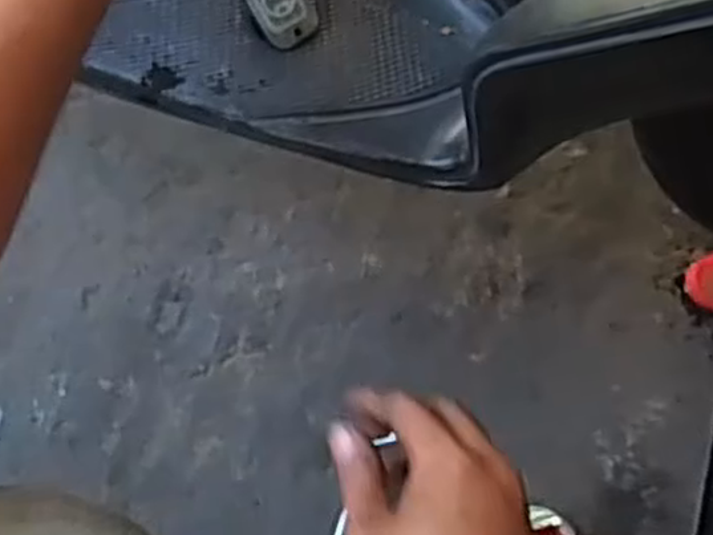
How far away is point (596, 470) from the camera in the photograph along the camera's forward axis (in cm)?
69.0

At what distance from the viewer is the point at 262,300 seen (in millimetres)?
696

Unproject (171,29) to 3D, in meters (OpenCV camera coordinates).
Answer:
(-0.093, -0.119, 0.461)

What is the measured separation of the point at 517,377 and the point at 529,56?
1.330 ft

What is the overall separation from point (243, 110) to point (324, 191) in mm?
265

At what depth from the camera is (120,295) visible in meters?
0.686

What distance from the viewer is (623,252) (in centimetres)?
73.1

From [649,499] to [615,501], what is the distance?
2.3cm

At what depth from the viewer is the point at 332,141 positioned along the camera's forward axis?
1.529ft

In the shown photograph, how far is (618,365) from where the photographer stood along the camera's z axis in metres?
0.711

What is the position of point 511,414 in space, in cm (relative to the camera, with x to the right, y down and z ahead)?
(10.6, 10.1, 69.7)

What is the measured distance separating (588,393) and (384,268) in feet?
0.541

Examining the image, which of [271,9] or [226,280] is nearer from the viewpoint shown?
[271,9]

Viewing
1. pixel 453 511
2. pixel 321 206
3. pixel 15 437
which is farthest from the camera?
pixel 321 206

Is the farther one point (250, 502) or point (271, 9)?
point (250, 502)

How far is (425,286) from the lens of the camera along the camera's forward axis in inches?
28.04

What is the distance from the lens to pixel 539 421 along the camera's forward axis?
69.9 centimetres

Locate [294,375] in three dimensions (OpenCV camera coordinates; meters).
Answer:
(-0.045, 0.075, 0.681)

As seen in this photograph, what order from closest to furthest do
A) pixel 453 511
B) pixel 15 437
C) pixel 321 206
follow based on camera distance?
pixel 453 511 < pixel 15 437 < pixel 321 206

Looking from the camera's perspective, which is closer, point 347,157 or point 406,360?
point 347,157

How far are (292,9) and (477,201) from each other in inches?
11.61

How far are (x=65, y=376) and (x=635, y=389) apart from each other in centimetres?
40.1

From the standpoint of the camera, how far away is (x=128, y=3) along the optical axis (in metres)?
0.457
